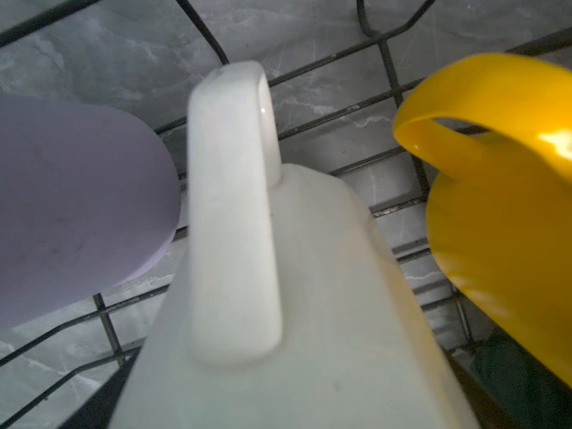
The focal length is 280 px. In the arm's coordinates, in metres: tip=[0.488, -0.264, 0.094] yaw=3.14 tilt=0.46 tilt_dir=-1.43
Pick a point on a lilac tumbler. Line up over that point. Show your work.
Lilac tumbler: pixel (22, 217)
Where the gripper would land: (300, 276)
Error right in the picture ≈ -0.068 m
Error up in the picture ≈ 0.044 m
Picture right, in the arm's axes = (cos(yaw), sin(yaw)) = (cos(3.14), sin(3.14)) = (-1.000, 0.002)
Picture up, in the arm's axes = (-sin(yaw), cos(yaw)) = (-0.002, -1.000)
Move = error right × picture right + error up × picture up = -0.068 × (-1.000, 0.002) + 0.044 × (-0.002, -1.000) = (0.068, -0.044) m
Goal = tip + move = (0.488, -0.264) + (0.068, -0.044) = (0.556, -0.308) m
Distance to move = √(0.068² + (-0.044)²) = 0.081 m
Already lined up (within 0.02 m)? 0.081 ≥ 0.02, so no
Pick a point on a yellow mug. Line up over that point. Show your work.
Yellow mug: pixel (557, 217)
Where the gripper would land: (300, 276)
Error right in the picture ≈ 0.065 m
Error up in the picture ≈ 0.044 m
Picture right, in the arm's axes = (cos(yaw), sin(yaw)) = (cos(3.14), sin(3.14)) = (-1.000, 0.002)
Picture up, in the arm's axes = (-sin(yaw), cos(yaw)) = (-0.002, -1.000)
Move = error right × picture right + error up × picture up = 0.065 × (-1.000, 0.002) + 0.044 × (-0.002, -1.000) = (-0.065, -0.044) m
Goal = tip + move = (0.488, -0.264) + (-0.065, -0.044) = (0.423, -0.308) m
Distance to move = √((-0.065)² + (-0.044)²) = 0.078 m
Already lined up (within 0.02 m)? 0.078 ≥ 0.02, so no
